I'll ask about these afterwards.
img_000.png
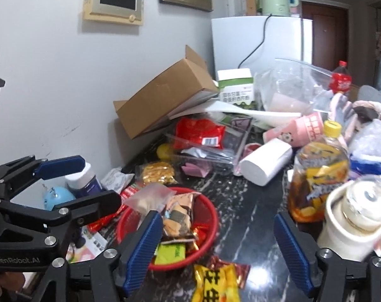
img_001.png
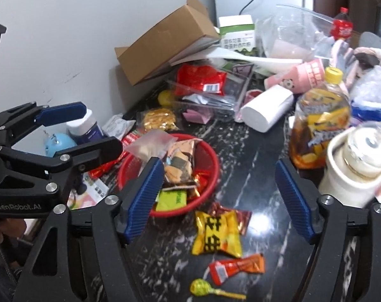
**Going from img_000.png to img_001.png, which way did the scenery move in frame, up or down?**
up

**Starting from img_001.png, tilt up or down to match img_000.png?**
up

